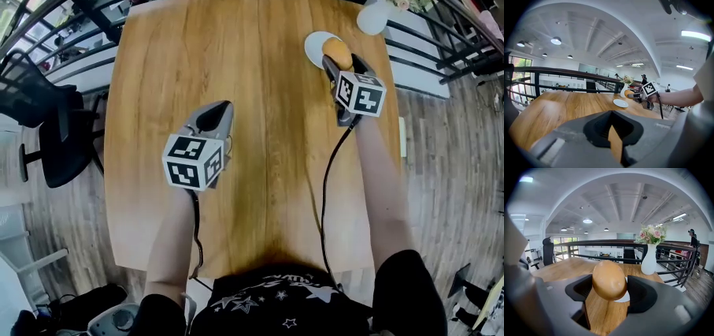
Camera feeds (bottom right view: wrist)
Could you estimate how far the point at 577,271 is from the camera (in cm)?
32.4

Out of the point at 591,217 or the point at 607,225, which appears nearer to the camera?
the point at 591,217

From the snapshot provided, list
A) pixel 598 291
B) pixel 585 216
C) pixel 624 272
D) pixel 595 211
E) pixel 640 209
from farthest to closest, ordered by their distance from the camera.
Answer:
pixel 585 216 > pixel 595 211 > pixel 640 209 > pixel 624 272 > pixel 598 291

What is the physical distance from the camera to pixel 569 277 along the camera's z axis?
246 millimetres

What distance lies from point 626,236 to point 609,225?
229.5 cm

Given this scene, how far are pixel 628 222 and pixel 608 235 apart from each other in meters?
2.73

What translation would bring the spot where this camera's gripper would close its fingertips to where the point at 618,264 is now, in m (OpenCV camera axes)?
(0.089, 0.071, 0.336)

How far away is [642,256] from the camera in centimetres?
50.7

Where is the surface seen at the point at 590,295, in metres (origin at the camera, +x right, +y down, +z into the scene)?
(-0.080, 0.186, 0.161)

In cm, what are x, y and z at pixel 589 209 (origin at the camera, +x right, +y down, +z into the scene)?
(-151.2, -316.1, 287.2)

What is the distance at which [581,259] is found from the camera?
578mm

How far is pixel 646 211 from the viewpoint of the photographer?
264.9cm

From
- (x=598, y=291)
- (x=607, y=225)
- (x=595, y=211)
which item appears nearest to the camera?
(x=598, y=291)

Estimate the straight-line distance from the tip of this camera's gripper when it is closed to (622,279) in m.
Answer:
0.04

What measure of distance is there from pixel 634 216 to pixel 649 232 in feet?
16.74

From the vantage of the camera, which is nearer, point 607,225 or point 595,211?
point 595,211

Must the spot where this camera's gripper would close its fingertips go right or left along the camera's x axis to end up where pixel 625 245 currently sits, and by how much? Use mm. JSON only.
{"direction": "right", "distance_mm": 186}

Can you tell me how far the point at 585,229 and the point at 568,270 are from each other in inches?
258.60

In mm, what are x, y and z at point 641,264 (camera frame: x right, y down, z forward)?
(225, 94, 304)

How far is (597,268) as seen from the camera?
9.1 centimetres

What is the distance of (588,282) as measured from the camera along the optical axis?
7.2 cm

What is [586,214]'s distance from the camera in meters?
3.45

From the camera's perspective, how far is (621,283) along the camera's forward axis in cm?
7.2

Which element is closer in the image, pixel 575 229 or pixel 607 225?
pixel 575 229

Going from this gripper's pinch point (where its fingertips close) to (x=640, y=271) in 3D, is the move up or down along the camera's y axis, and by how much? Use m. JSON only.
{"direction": "down", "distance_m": 0.095}

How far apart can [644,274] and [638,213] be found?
481.2 cm
